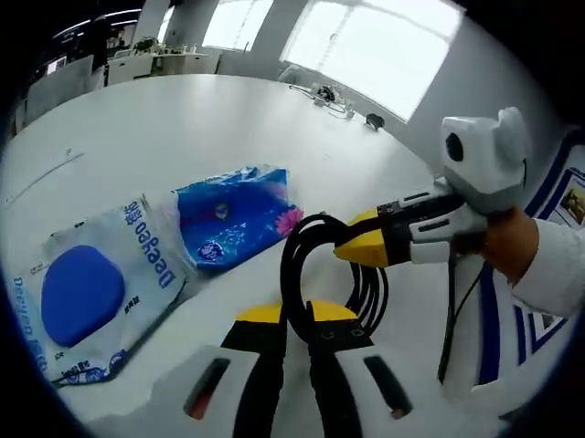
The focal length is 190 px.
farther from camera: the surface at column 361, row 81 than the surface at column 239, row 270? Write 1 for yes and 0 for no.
1

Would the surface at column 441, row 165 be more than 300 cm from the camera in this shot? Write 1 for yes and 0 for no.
0

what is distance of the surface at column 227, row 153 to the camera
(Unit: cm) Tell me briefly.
I'd estimate 26.7 cm.

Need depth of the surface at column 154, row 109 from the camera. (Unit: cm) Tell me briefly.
Looks like 28.8 cm.

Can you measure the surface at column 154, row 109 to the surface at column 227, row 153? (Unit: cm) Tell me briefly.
Roughly 25.7 cm in a straight line.

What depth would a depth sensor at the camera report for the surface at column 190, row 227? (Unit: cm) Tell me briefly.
14.3 cm.

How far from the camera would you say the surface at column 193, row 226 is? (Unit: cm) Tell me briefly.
I'd estimate 14.6 cm.

